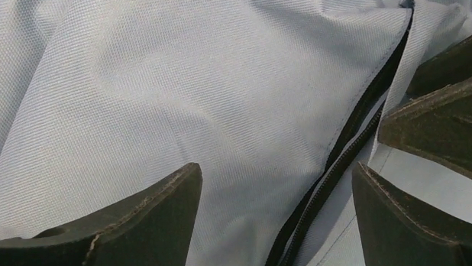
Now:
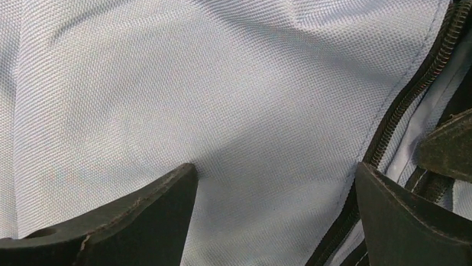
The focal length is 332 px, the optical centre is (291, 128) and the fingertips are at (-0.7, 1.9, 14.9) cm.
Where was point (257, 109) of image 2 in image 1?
[266, 82]
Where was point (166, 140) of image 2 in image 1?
[186, 93]
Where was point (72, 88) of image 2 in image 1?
[119, 26]
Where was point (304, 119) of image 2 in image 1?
[302, 95]
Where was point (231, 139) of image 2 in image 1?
[242, 102]
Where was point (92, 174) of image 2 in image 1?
[113, 112]
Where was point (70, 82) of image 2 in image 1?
[120, 20]
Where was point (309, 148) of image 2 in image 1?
[302, 118]
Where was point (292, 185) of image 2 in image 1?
[283, 147]
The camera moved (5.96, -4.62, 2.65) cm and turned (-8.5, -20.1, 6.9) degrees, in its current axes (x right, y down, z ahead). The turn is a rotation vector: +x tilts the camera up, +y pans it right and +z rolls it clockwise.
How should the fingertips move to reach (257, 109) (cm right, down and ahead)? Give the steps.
Same point in image 1: (266, 82)
Lens distortion: small
Without the rotation = (266, 82) rotated by (8.5, 20.1, -6.9) degrees = (377, 24)
Disparity in x = 377 - 257 = 120 px
Pixels from centre = 377 - 291 = 86 px
Depth = (focal length × move right - pixels from centre × move ahead) / disparity = (332 × 5.96 - 86 × 2.65) / 120 = (1978.72 - 227.9) / 120 = 1750.82 / 120 = 14.6 cm
Right of the camera = (x - centre x) × depth / focal length = (257 - 291) × 14.6 / 332 = -1.5 cm
Down from the camera = (y - centre y) × depth / focal length = (109 - 128) × 14.6 / 332 = -0.8 cm
Offset = (right, down, depth) - fingertips = (-1.5, -0.8, 14.6) - (-0.7, 1.9, 14.9) = (-0.8, -2.7, -0.3) cm
Between the fingers? no
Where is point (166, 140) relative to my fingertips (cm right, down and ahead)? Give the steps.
Same point in image 1: (186, 93)
Lens distortion: small
Without the rotation = (186, 93) rotated by (8.5, 20.1, -6.9) degrees = (298, 50)
Disparity in x = 298 - 166 = 132 px
Pixels from centre = 298 - 291 = 7 px
Depth = (focal length × move right - pixels from centre × move ahead) / disparity = (332 × 5.96 - 7 × 2.65) / 132 = (1978.72 - 18.55) / 132 = 1960.17 / 132 = 14.8 cm
Right of the camera = (x - centre x) × depth / focal length = (166 - 291) × 14.8 / 332 = -5.6 cm
Down from the camera = (y - centre y) × depth / focal length = (140 - 128) × 14.8 / 332 = 0.5 cm
Offset = (right, down, depth) - fingertips = (-5.6, 0.5, 14.8) - (-0.7, 1.9, 14.9) = (-4.9, -1.4, -0.1) cm
Between the fingers? maybe
